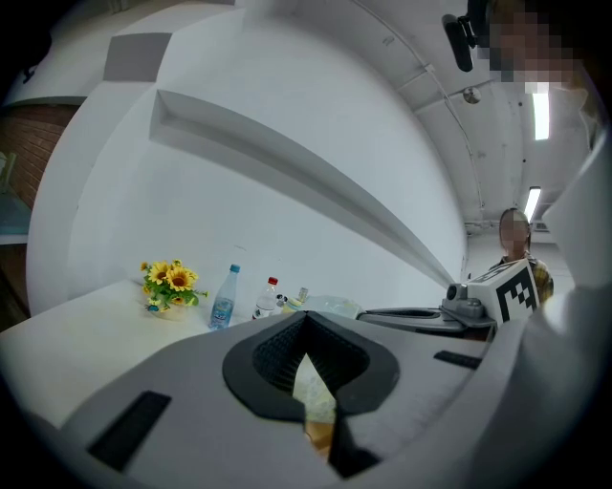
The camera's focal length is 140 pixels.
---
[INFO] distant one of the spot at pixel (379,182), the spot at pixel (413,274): The spot at pixel (413,274)
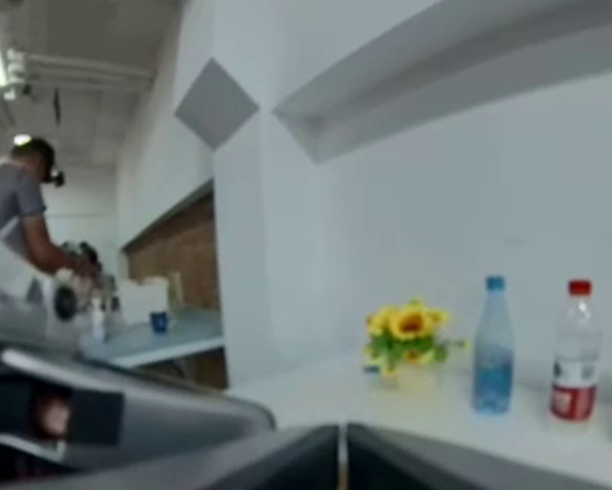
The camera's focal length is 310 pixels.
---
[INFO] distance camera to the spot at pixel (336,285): 36 inches
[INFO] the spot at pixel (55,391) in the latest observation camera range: 4 inches
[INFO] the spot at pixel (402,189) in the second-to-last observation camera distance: 32 inches
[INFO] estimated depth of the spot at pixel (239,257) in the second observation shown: 40 inches
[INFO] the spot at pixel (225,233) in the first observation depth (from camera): 21 inches
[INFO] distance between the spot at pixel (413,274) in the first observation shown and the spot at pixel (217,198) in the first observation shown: 65 inches
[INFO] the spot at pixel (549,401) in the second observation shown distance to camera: 16 inches
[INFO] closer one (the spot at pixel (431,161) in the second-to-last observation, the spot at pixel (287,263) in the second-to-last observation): The spot at pixel (287,263) in the second-to-last observation
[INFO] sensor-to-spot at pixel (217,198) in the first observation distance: 20 inches
